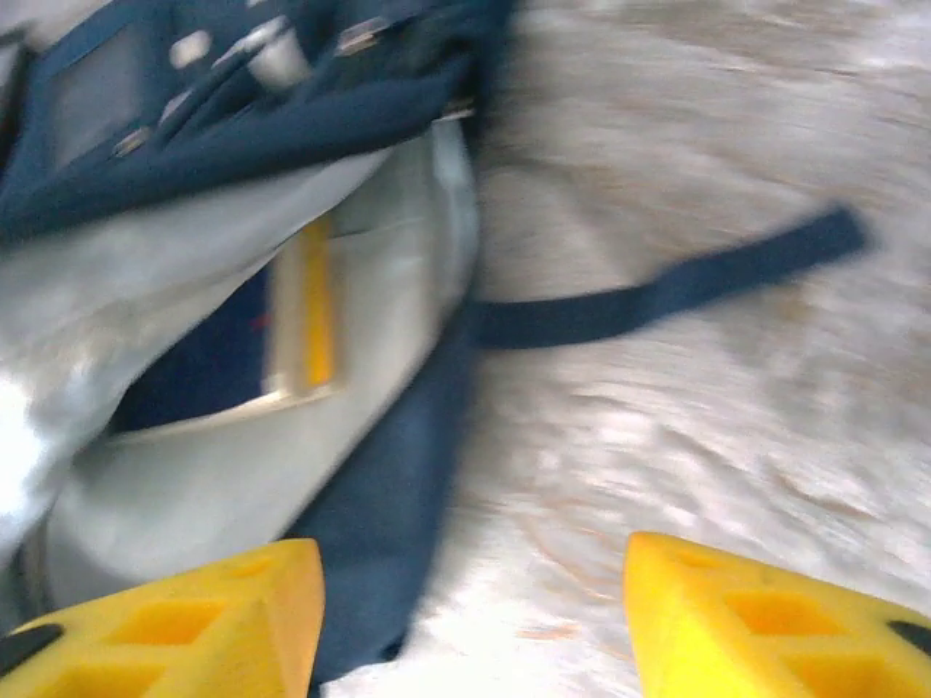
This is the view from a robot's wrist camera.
Query: In the camera view, is neither 'the gripper is left of the navy-and-yellow book' nor 'the navy-and-yellow book is right of the gripper' false?
A. no
B. yes
Result: A
Query: Pushing the navy-and-yellow book from its right side in the image, would it travel toward the edge or the middle of the photo?
A. the edge
B. the middle
Result: A
